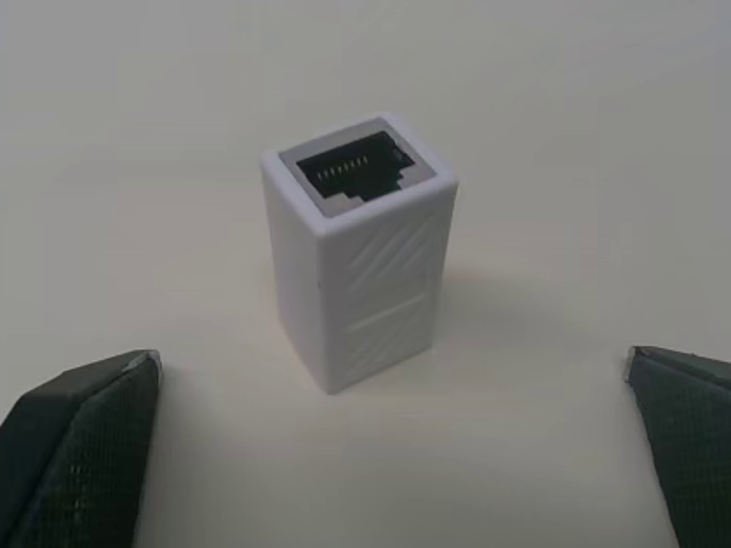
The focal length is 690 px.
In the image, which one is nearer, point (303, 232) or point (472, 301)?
point (303, 232)

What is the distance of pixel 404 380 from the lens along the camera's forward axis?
0.10 meters

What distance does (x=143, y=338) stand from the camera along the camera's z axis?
0.11 m

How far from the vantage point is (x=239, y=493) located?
0.304ft

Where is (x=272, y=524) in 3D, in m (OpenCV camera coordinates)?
(-0.012, 0.034, 0.090)

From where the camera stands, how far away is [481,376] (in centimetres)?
10.6

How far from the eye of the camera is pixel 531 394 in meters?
0.10

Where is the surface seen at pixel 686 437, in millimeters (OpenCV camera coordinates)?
(39, 20, 83)

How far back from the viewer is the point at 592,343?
10.9cm

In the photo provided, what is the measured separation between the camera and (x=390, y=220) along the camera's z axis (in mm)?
84

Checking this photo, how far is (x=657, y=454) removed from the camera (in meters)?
0.10

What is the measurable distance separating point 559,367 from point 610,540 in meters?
0.03

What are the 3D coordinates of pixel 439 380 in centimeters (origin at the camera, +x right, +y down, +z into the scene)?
(1.1, 1.6, 10.5)

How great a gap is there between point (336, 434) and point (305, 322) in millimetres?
17

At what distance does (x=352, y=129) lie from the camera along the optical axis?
94 millimetres

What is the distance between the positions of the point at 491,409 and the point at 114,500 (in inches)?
2.14

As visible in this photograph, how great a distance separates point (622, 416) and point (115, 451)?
2.78 inches

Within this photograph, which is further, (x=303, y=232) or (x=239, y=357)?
(x=239, y=357)

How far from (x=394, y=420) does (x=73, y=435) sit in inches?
1.88

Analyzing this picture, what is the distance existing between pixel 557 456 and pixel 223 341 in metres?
0.05
